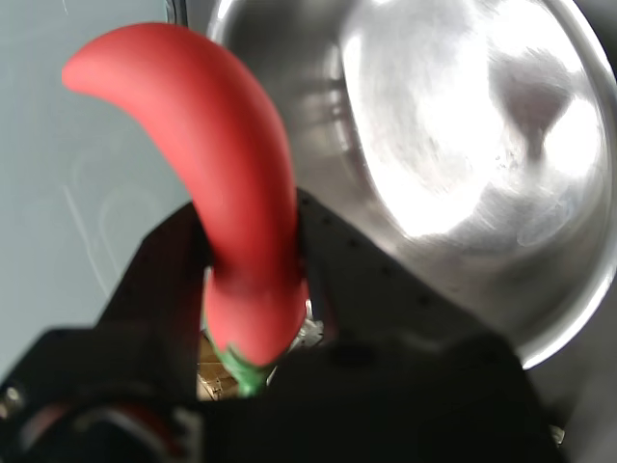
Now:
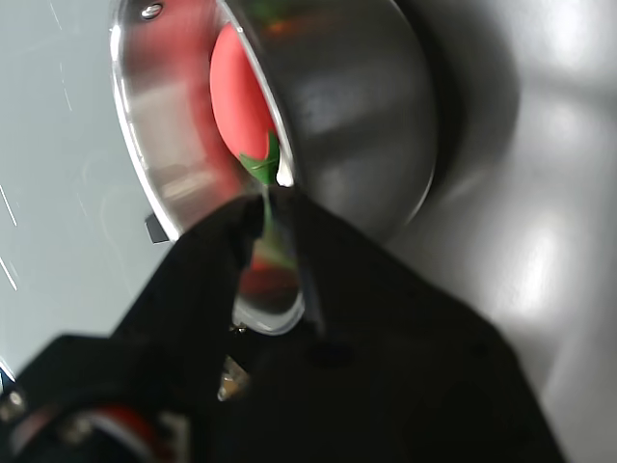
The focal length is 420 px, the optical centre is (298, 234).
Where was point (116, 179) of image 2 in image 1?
[155, 187]
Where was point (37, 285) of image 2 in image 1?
[57, 306]
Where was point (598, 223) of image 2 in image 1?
out of view
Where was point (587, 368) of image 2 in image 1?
out of view
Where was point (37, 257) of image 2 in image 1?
[59, 273]
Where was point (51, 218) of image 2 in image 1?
[78, 229]
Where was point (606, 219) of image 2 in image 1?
out of view
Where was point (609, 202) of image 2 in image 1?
out of view
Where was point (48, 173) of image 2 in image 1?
[77, 176]
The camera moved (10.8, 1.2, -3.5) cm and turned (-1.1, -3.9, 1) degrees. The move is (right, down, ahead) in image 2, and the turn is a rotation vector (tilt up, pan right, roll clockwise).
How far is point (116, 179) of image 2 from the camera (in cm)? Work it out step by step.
Match in image 1: (155, 187)
Lens distortion: too large to triangulate
Estimated depth ≈ 52.0 cm
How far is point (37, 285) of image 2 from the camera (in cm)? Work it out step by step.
Match in image 1: (57, 306)
Lens distortion: too large to triangulate
Estimated depth ≈ 49.0 cm
